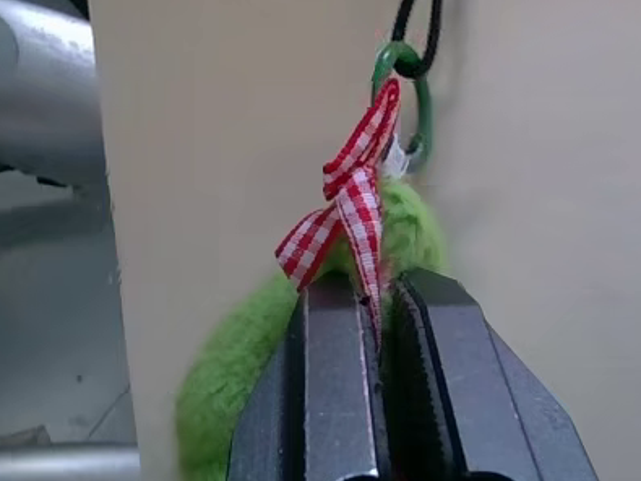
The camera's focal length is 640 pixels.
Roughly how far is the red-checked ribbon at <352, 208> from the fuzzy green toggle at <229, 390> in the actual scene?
About 3.4 centimetres
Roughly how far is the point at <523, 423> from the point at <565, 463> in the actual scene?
About 0.5 centimetres
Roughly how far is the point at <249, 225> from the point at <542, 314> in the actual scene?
About 5.7 centimetres
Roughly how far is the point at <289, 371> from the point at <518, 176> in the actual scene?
About 6.6 centimetres
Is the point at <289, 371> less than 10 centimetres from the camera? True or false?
True
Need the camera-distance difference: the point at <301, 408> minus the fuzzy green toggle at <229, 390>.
About -3.3 centimetres
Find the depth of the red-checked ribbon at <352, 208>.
About 9.4 centimetres
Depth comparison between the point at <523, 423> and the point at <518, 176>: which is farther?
The point at <518, 176>
